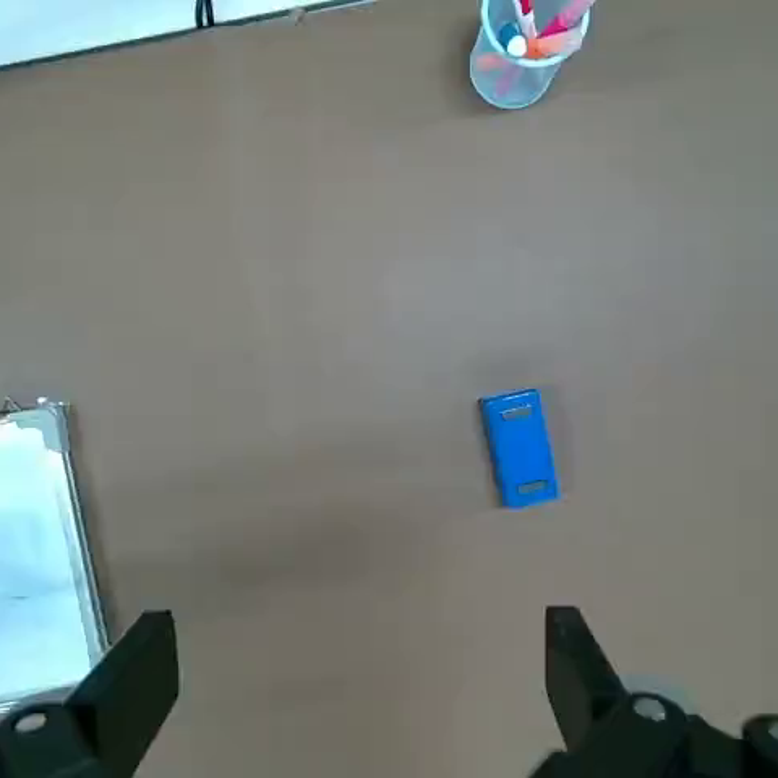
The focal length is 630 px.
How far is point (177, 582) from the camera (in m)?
0.63
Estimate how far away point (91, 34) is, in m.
0.59
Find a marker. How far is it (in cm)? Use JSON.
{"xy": [508, 36], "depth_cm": 53.9}
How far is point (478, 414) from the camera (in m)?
0.62
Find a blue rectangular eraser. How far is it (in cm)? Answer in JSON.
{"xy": [512, 417], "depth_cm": 59.5}
